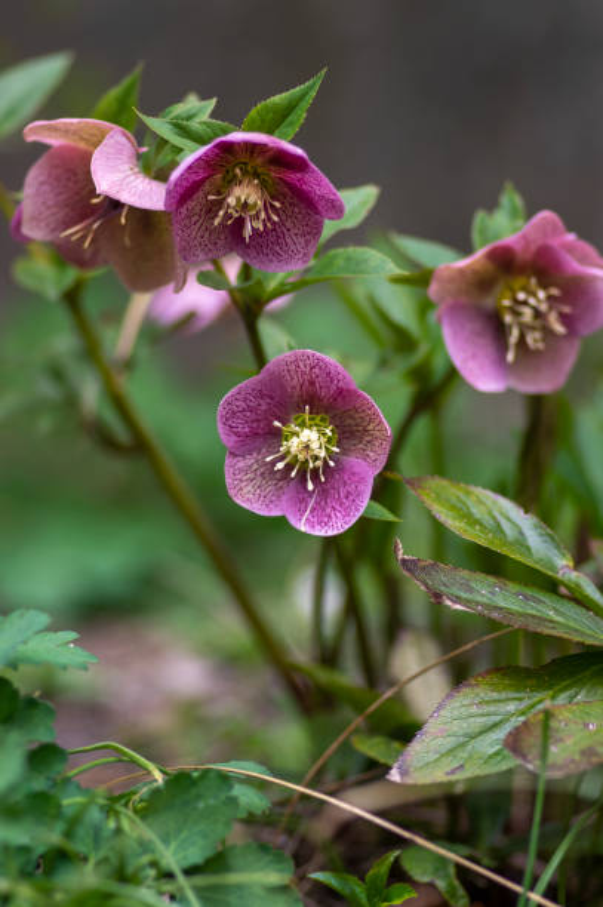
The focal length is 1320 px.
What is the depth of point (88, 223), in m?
0.454
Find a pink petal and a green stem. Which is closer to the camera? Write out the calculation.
Pink petal: pixel (58, 193), depth ≈ 45.0 cm
Green stem: pixel (181, 494), depth ≈ 55.3 cm
Compare the depths: 45.0 < 55.3
Closer to the camera: pink petal
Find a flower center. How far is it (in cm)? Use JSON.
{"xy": [529, 313], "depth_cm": 48.0}
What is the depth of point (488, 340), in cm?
48.3
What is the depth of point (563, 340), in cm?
48.8
